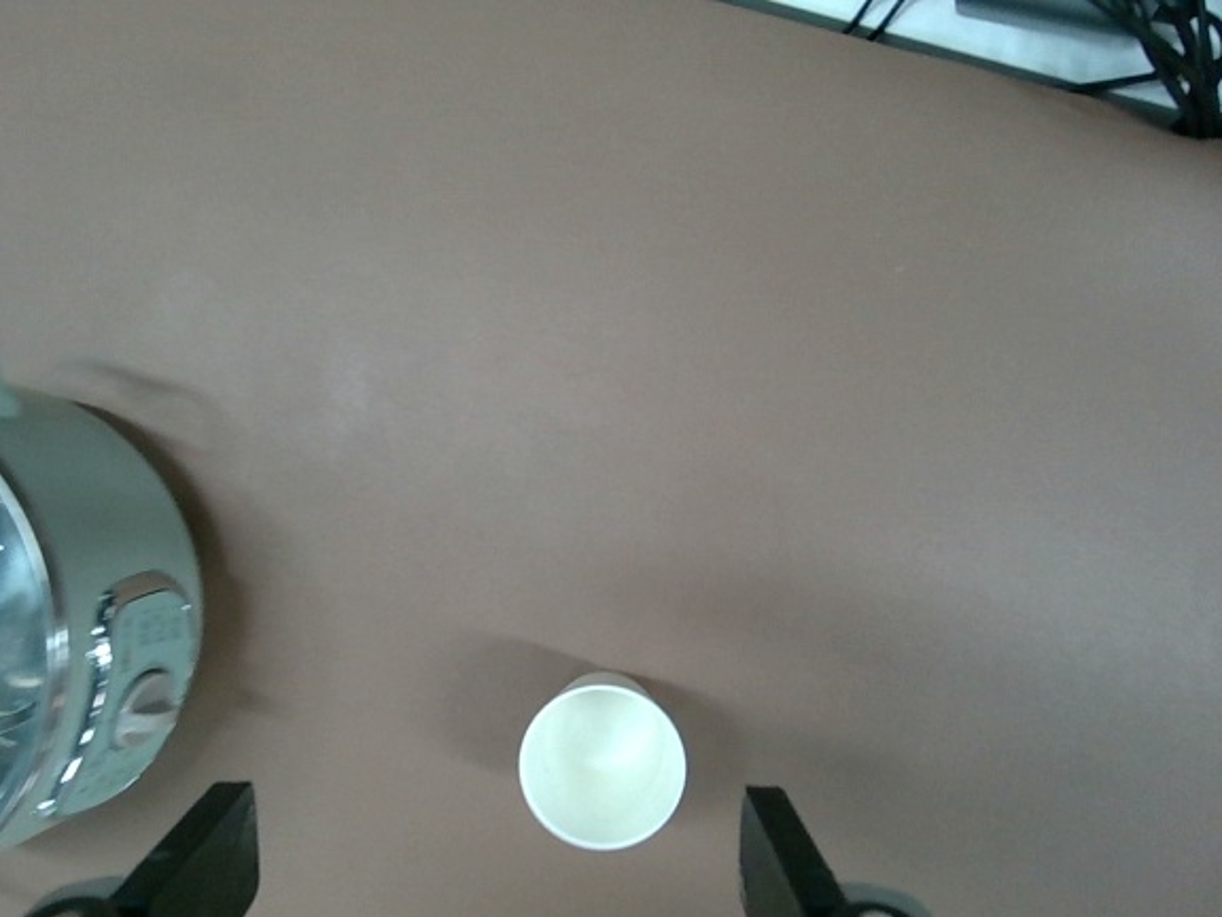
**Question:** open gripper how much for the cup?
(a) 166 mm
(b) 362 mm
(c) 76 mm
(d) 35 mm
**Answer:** (c) 76 mm

